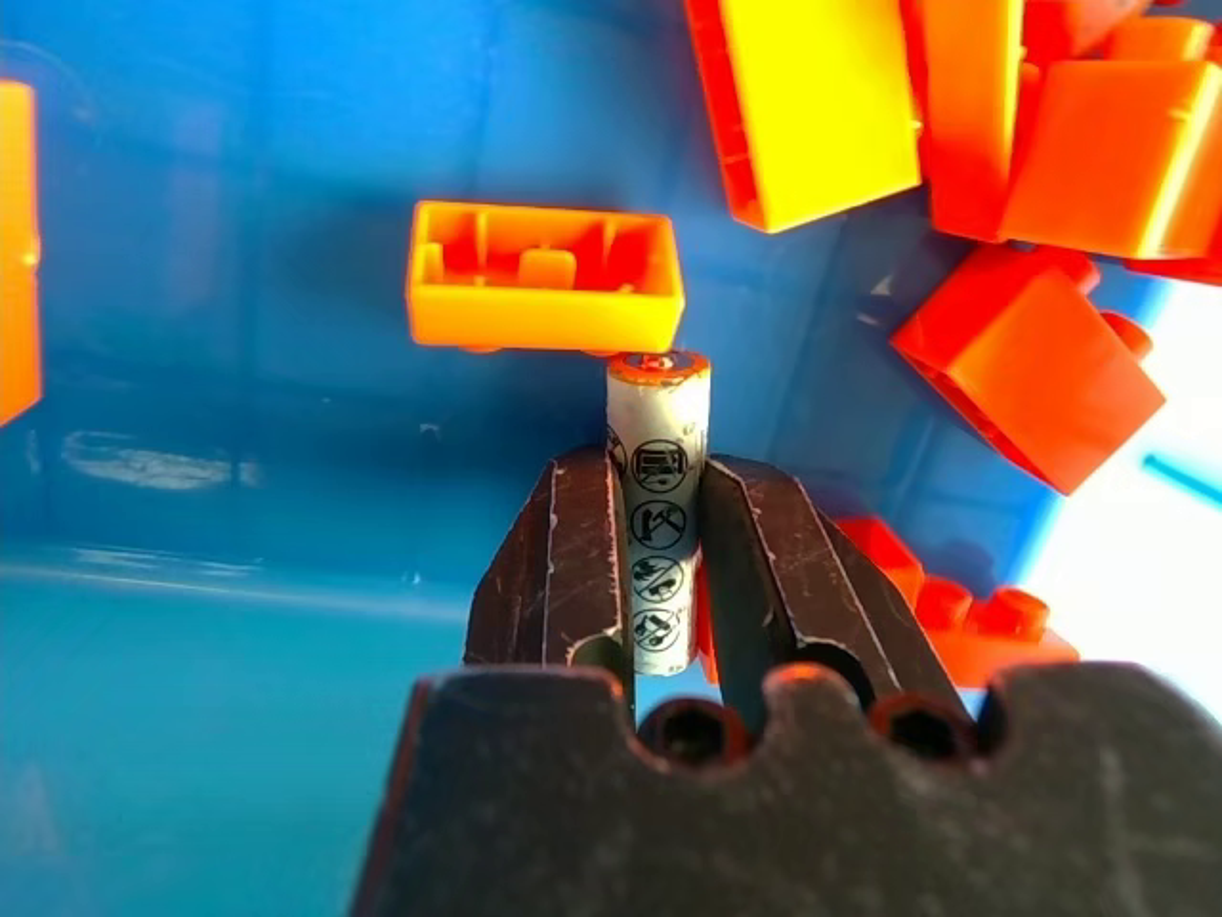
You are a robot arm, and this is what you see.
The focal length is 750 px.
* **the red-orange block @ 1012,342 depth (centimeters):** 9.7
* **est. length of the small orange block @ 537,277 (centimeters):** 3.1
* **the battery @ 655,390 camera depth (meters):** 0.100
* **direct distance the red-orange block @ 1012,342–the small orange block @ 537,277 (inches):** 2.5
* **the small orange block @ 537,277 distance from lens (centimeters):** 8.8
